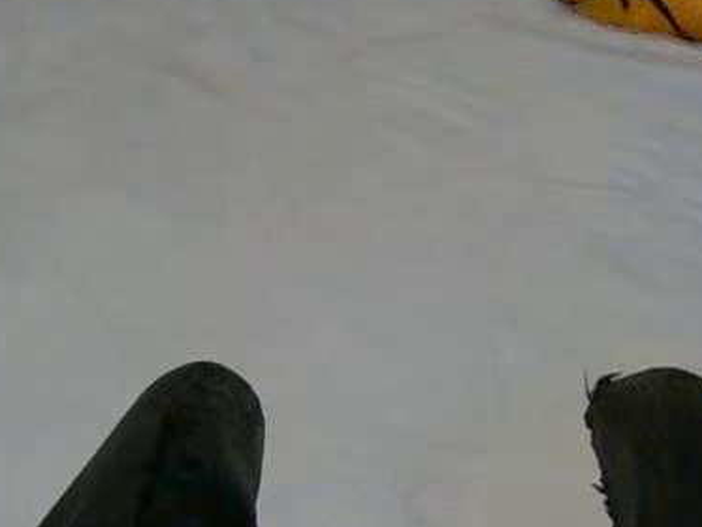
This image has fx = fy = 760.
[request] Measure the surface at (x=351, y=236) to the surface at (x=369, y=38), straight line. A rough figure will do. Reply in plain English.
[reply] As the crow flies, the surface at (x=351, y=236) to the surface at (x=369, y=38) is 283 mm.
[request] What's the depth of the surface at (x=369, y=38) in this frame? A rough figure will do. Reply in plain English.
[reply] The camera depth at the surface at (x=369, y=38) is 640 mm.
[request] Please report the distance between the lens and the surface at (x=616, y=501). A rough figure will do. Reply in plain English.
[reply] The photo places the surface at (x=616, y=501) at a depth of 92 mm.
[request] Is the surface at (x=121, y=441) further back in the scene than the surface at (x=494, y=279)? Return a boolean.
[reply] false
[request] Please report the distance between the lens and the surface at (x=93, y=315). A rough figure will do. Reply in plain English.
[reply] The camera sees the surface at (x=93, y=315) at a depth of 382 mm.
[request] How far into the scene is the surface at (x=667, y=202), counting from the camera? A rough figure will do. Reply in plain English.
[reply] The distance from the camera to the surface at (x=667, y=202) comes out to 402 mm.
